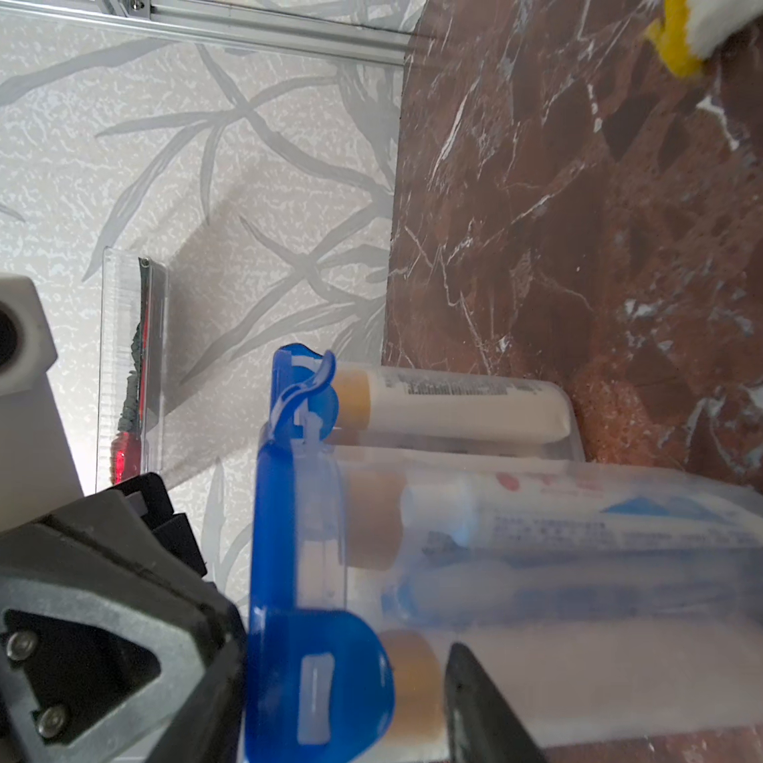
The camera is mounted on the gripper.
What side-to-side motion aligns the claw with the lid at [320, 681]? Reply in plain English. The sideways correction needed to align the end effector with the lid at [320, 681] is 4 mm to the left.
